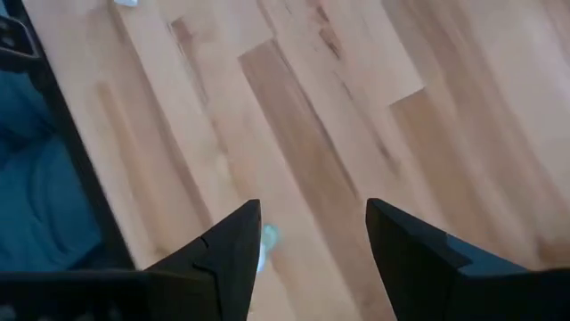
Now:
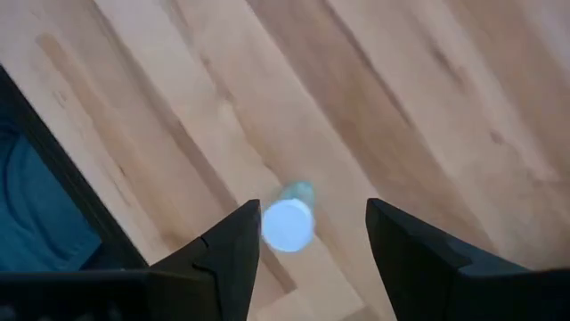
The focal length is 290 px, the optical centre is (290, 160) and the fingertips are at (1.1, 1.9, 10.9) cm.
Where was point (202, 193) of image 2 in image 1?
[192, 221]
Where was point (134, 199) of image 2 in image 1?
[138, 215]
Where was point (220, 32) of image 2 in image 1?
[227, 103]
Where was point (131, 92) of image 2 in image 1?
[154, 135]
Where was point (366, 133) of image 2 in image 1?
[322, 195]
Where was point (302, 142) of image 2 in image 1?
[274, 194]
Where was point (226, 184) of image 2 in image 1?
[212, 217]
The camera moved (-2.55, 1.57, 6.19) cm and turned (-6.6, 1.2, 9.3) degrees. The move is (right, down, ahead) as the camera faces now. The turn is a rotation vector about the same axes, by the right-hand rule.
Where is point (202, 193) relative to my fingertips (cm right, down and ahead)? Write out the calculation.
Same point in image 1: (192, 221)
Lens distortion: small
With the camera's turn undone = (192, 221) rotated by (6.6, -1.2, -9.3) degrees = (196, 202)
Parallax in y = 202 − 193 = 9 px, too small to triangulate
Depth by eye ≈ 21.7 cm
Right of the camera = (x − centre x) × depth / focal length = (202 − 290) × 21.7 / 290 = -6.6 cm
Down from the camera = (y − centre y) × depth / focal length = (193 − 160) × 21.7 / 290 = 2.5 cm
From the fingertips = (right, down, depth) − fingertips = (-6.6, 2.5, 21.7) − (1.1, 1.9, 10.9) = (-7.7, 0.6, 10.8) cm
Would closing now pinch that exact spot? no
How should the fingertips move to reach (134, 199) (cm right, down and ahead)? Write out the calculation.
Same point in image 1: (138, 215)
Lens distortion: small
With the camera's turn undone = (138, 215) rotated by (6.6, -1.2, -9.3) degrees = (141, 205)
Parallax in x = 141 − 134 = 7 px, too small to triangulate
Depth by eye ≈ 22.7 cm
Right of the camera = (x − centre x) × depth / focal length = (134 − 290) × 22.7 / 290 = -12.2 cm
Down from the camera = (y − centre y) × depth / focal length = (199 − 160) × 22.7 / 290 = 3.1 cm
From the fingertips = (right, down, depth) − fingertips = (-12.2, 3.1, 22.7) − (1.1, 1.9, 10.9) = (-13.3, 1.2, 11.8) cm
Would closing now pinch that exact spot? no
